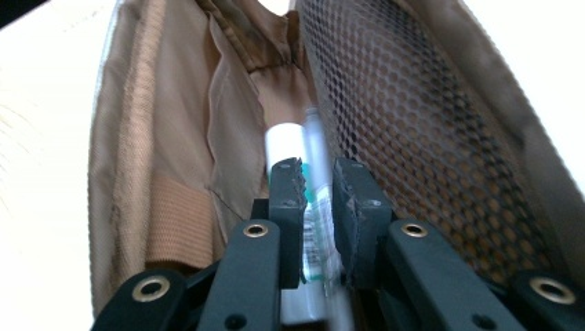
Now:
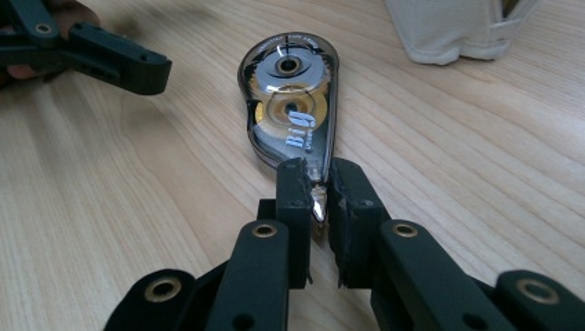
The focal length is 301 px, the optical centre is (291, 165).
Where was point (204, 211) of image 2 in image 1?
out of view
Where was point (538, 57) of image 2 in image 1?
out of view
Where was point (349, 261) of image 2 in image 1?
on the gripper
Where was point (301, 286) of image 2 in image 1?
on the gripper
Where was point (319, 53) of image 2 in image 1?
out of view
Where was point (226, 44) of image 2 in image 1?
out of view
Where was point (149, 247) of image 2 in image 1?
out of view
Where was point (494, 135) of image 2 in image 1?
out of view
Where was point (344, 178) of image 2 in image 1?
on the gripper
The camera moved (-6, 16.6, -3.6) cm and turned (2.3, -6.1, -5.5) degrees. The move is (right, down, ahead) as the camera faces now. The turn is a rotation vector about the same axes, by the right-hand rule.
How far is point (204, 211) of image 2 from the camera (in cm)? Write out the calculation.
Match in image 1: out of view, so can't triangulate
Estimated depth ≈ 12.5 cm
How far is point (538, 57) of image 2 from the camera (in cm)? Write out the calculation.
Match in image 1: out of view, so can't triangulate
Estimated depth ≈ 13.6 cm
